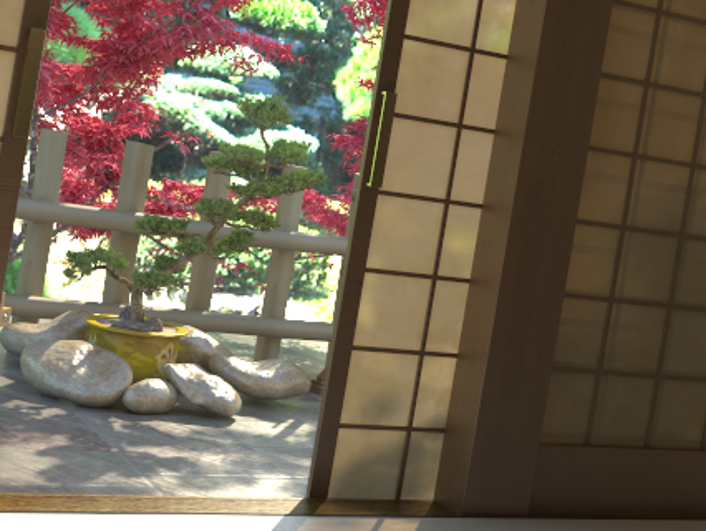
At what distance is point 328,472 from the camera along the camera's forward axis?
475cm

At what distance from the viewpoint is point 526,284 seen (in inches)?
186

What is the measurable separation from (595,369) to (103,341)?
2.32m

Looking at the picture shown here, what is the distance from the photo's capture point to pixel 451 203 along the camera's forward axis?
189 inches

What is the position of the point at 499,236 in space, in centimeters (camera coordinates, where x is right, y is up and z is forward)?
(47, 9, 471)

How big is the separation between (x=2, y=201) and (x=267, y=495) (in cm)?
147

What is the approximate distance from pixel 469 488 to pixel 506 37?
146cm

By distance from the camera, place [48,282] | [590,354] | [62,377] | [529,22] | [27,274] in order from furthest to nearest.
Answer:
[48,282] > [27,274] > [62,377] > [590,354] > [529,22]

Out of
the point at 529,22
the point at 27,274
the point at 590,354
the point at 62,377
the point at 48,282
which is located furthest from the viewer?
the point at 48,282

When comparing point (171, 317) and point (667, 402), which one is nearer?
point (667, 402)

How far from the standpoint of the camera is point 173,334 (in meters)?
6.41

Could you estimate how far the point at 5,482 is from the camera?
15.8 ft

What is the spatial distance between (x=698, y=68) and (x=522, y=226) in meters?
0.92

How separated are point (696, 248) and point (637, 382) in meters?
0.52

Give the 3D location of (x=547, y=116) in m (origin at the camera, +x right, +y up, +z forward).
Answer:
(0.62, 0.47, 4.66)

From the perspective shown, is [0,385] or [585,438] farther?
[0,385]

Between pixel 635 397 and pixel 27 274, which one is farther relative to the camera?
pixel 27 274

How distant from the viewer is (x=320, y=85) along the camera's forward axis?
11.0 metres

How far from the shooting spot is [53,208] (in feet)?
22.2

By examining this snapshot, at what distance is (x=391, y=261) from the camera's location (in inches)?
187

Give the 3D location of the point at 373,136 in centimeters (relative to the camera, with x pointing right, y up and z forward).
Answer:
(7, 40, 463)

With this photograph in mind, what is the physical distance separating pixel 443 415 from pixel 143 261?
625cm

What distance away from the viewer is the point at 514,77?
4.73 meters
